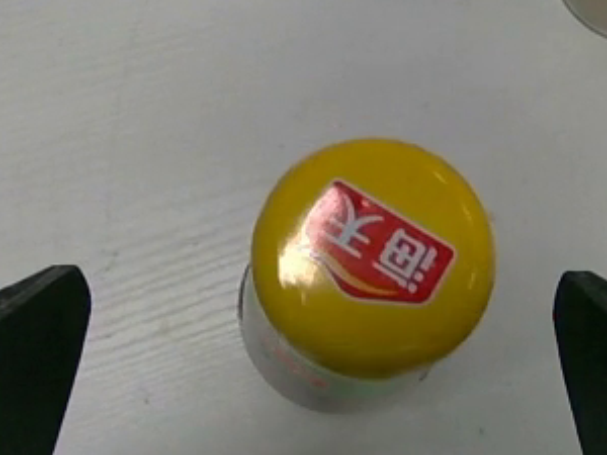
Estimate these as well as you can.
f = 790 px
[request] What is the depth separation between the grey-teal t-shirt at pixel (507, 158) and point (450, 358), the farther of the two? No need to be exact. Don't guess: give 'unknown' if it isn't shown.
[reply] unknown
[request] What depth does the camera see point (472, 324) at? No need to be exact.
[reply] 10 cm
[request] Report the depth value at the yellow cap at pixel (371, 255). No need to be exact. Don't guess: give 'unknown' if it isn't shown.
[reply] 10 cm
